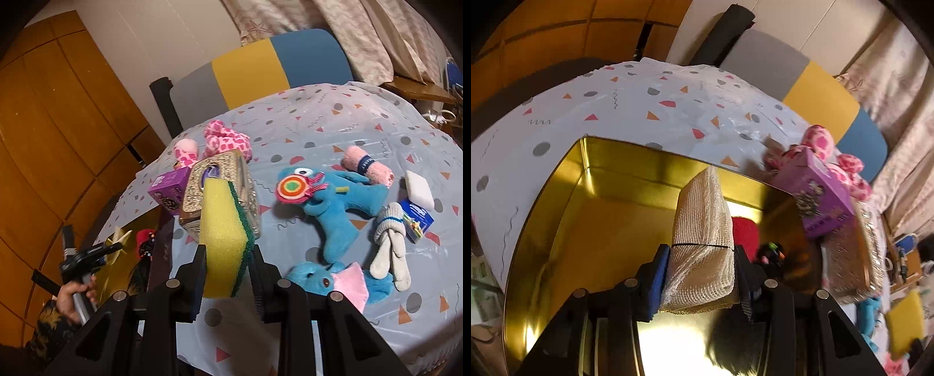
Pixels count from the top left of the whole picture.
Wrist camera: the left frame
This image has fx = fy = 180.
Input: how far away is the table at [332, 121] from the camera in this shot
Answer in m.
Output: Somewhere near 0.416 m.
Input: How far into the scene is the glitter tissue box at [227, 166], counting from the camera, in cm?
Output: I'd say 31.4 cm.
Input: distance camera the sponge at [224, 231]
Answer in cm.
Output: Looks like 11.9 cm.
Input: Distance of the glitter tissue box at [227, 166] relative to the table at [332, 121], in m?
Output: Estimated: 0.368 m.
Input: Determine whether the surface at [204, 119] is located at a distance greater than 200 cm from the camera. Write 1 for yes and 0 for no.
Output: 0
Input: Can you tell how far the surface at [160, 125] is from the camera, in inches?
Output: The surface at [160, 125] sits about 57.8 in away.
